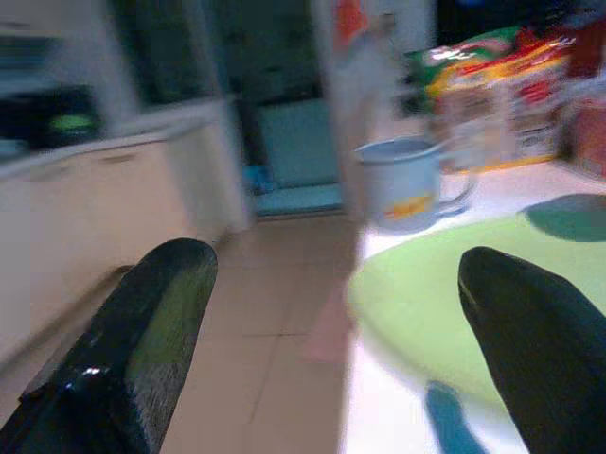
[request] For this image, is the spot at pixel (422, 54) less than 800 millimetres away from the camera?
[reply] Yes.
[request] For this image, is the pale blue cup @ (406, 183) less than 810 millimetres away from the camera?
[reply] Yes.
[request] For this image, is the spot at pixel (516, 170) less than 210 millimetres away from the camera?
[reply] No.
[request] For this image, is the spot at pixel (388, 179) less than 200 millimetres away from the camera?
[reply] No.
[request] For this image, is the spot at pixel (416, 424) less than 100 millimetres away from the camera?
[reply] No.
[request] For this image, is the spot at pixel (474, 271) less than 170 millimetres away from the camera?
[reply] Yes.
